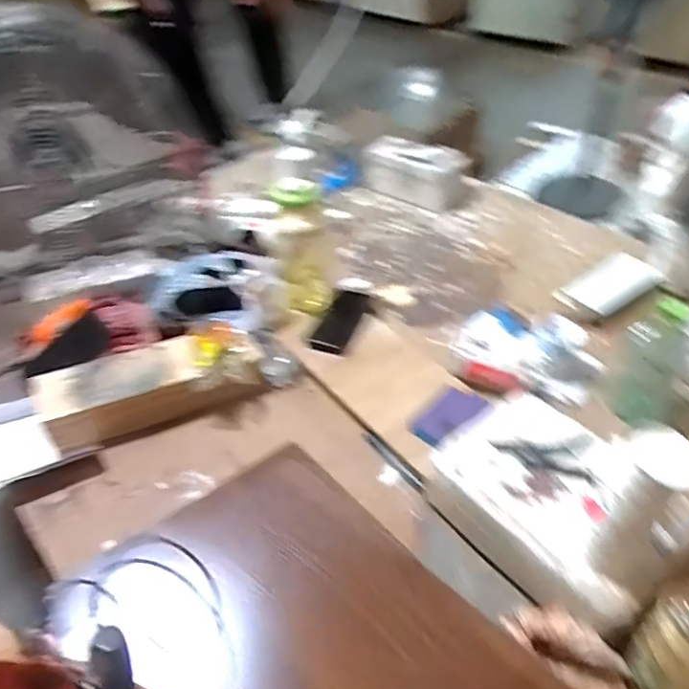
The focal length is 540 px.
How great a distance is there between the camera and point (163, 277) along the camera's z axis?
101.6cm

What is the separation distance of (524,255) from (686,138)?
368 mm

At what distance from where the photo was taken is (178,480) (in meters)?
0.793

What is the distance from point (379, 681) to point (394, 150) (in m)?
1.206

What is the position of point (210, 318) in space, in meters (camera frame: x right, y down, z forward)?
(-0.235, -0.046, 0.943)

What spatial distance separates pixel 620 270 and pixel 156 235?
101.7 centimetres

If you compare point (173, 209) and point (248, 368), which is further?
point (173, 209)

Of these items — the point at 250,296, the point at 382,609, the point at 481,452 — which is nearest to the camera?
the point at 382,609

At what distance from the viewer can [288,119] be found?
1.668 m

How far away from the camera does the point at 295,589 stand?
56.2 centimetres

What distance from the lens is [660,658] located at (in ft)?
1.740

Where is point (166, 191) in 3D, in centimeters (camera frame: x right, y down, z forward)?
(-45.8, -39.1, 138.4)

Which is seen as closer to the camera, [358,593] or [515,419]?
[358,593]

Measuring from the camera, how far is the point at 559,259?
1163mm

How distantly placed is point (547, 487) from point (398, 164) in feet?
3.157

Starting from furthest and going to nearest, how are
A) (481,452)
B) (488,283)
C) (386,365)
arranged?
(488,283) → (386,365) → (481,452)

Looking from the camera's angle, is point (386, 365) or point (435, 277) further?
point (435, 277)

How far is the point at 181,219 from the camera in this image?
1282 mm

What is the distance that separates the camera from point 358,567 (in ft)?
1.888

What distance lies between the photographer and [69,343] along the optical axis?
3.168 feet

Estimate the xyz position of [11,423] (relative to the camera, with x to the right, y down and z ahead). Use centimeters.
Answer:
(-53.5, 12.7, 85.9)

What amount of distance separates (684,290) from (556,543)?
71.2 centimetres

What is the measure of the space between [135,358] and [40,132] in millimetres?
439
